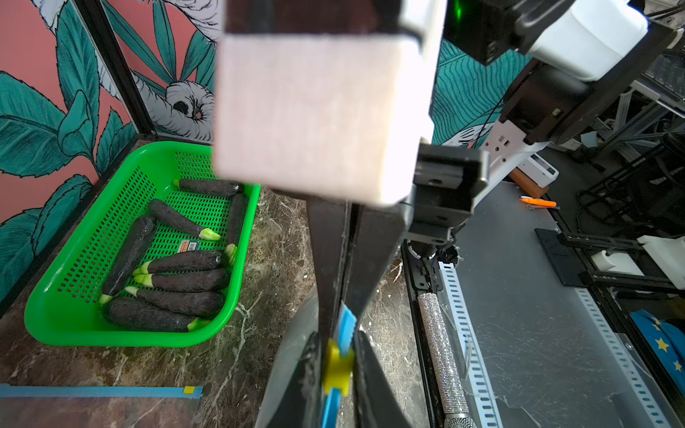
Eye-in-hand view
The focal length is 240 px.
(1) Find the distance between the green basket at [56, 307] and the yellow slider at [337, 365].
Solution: roughly 483 mm
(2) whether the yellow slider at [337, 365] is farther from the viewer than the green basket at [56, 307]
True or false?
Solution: false
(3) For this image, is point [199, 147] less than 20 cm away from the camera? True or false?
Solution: false
